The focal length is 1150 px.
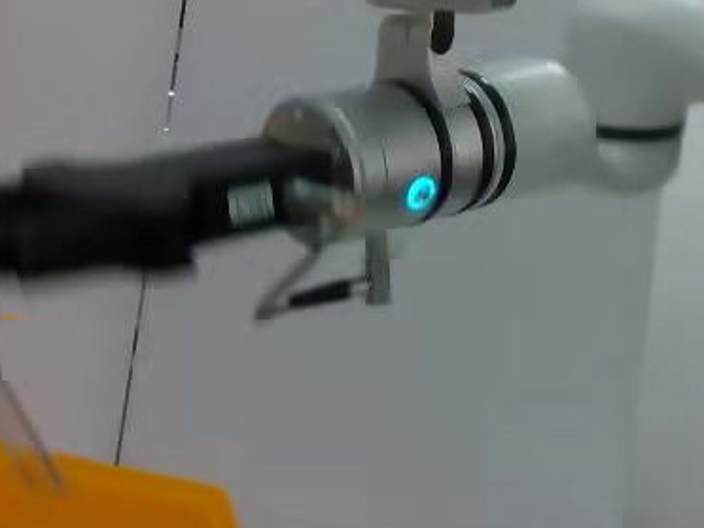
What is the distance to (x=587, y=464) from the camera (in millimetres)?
845

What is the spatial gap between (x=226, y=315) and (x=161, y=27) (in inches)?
9.21

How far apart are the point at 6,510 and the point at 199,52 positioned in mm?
449

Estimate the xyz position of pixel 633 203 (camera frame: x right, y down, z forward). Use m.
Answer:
(0.206, -0.045, 0.847)

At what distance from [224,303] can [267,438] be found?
11.1cm

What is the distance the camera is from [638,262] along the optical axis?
84.6 cm

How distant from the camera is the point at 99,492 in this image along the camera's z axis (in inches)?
22.93

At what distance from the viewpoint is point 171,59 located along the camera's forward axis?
0.930 metres

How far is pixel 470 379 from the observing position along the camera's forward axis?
2.848 ft

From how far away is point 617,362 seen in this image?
0.845 m

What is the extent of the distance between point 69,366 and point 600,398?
388 millimetres

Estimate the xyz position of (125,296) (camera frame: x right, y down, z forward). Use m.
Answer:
(-0.178, 0.025, 0.910)

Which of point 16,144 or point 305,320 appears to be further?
point 305,320

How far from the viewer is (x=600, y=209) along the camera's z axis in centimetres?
85.3

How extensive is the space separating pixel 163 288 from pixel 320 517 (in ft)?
0.715

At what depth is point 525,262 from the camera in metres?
0.863

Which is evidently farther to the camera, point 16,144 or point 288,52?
point 288,52

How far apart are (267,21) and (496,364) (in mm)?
326

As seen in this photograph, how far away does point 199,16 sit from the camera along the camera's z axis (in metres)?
0.931

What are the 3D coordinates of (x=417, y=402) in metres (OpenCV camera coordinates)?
(0.049, 0.105, 0.876)

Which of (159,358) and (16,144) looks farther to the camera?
(159,358)
